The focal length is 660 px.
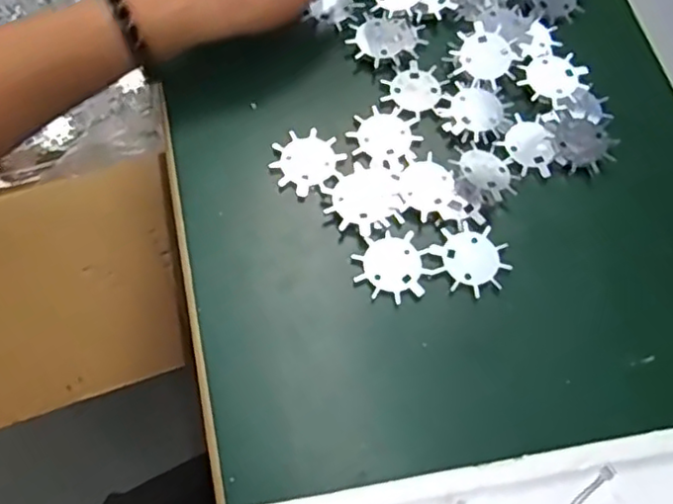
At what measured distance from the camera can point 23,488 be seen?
961mm

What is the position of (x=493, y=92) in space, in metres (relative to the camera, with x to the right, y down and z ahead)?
(0.089, -0.091, 0.385)

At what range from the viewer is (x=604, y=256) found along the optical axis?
0.360m

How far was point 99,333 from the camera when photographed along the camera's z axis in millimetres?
605

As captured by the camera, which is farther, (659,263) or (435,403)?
(659,263)

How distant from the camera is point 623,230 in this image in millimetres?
365

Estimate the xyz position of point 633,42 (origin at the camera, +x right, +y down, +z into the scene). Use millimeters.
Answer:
(176, -124, 405)

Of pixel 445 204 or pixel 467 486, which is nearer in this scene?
pixel 467 486

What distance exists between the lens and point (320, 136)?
37.1 cm

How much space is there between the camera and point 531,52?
39.5cm

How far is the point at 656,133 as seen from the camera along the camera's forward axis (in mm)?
383

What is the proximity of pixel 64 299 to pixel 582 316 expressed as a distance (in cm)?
45.3

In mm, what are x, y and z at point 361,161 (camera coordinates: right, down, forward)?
(14, -50, 366)

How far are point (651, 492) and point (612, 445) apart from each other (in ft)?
0.087

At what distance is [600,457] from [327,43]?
26.7cm

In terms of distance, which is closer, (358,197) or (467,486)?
(467,486)

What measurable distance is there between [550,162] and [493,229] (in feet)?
0.180

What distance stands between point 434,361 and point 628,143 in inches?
6.66

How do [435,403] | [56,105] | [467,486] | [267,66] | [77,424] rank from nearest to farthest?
[467,486], [435,403], [56,105], [267,66], [77,424]

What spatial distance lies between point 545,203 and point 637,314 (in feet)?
0.240

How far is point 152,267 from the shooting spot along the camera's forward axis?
1.982 feet

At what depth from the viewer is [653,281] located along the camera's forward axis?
356 mm

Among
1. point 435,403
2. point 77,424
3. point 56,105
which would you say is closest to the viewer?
point 435,403
